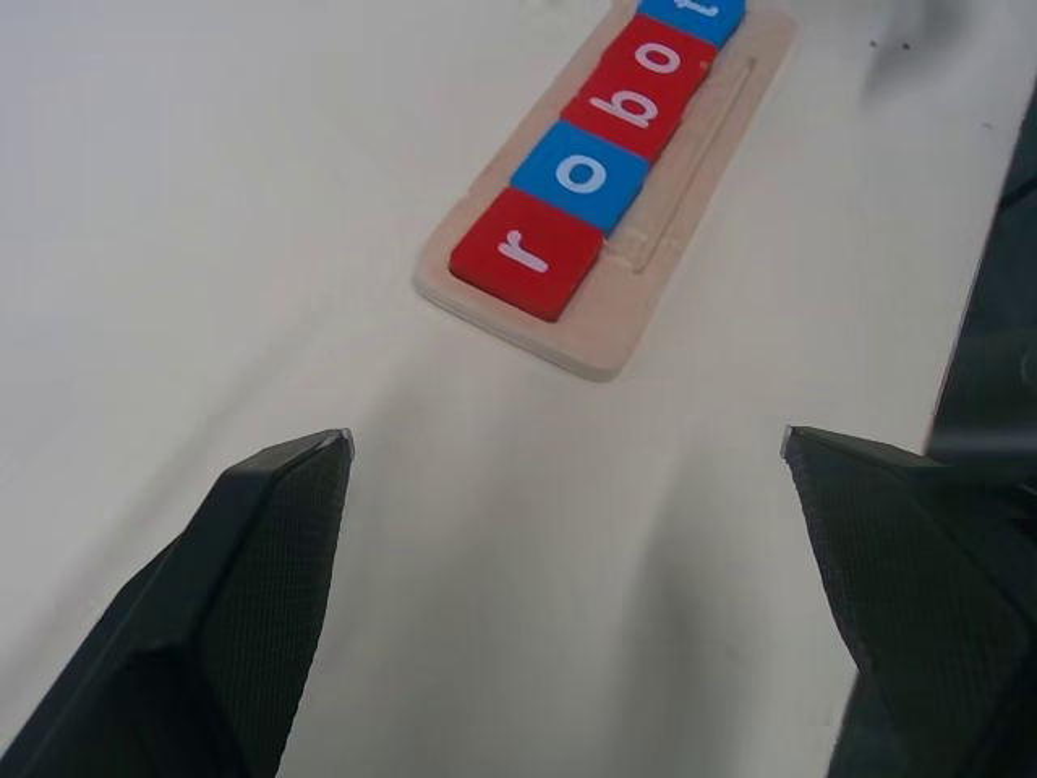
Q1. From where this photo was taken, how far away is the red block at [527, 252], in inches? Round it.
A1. 6 inches

